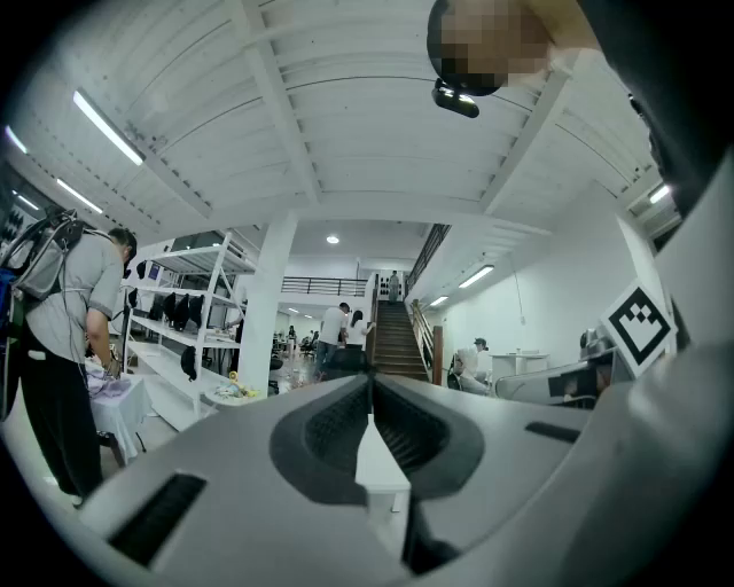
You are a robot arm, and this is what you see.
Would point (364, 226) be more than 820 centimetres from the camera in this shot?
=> Nope.
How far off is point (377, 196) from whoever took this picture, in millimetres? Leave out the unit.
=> 1784
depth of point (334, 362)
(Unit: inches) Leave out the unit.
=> 54.6
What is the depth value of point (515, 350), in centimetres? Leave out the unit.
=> 238.3
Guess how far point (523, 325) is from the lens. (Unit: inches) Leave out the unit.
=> 89.3
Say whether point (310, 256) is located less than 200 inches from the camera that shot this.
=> Nope.
